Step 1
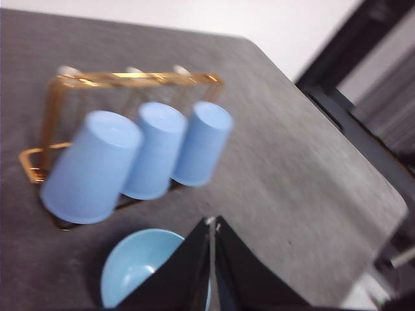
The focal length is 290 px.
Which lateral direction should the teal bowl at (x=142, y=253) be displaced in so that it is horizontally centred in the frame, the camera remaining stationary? right
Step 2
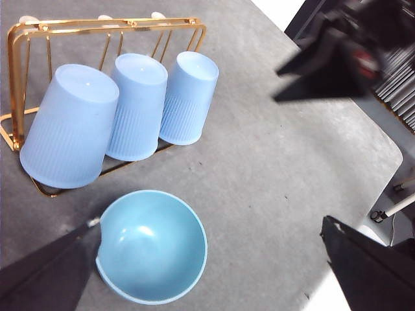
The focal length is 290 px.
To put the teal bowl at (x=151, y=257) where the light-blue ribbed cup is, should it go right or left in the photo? left
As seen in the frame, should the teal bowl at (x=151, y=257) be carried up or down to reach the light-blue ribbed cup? up
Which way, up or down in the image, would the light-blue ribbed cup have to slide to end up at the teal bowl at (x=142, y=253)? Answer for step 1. down
